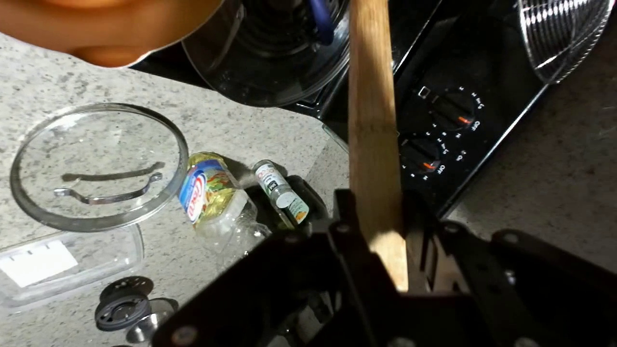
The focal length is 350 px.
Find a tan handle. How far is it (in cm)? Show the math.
Location: (373, 147)
Endpoints: (349, 147), (396, 144)
Apparent size = √((396 - 349)² + (147 - 144)²) = 47 px
Physical size ≈ 2.4 cm
Depth = focal length · physical size / apparent size = 350 · 2.4 / 47 = 17.9 cm
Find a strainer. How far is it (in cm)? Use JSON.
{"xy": [562, 23], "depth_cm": 31.0}
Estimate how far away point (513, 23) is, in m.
0.424
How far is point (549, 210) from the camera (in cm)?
48.2
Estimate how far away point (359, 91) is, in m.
0.186
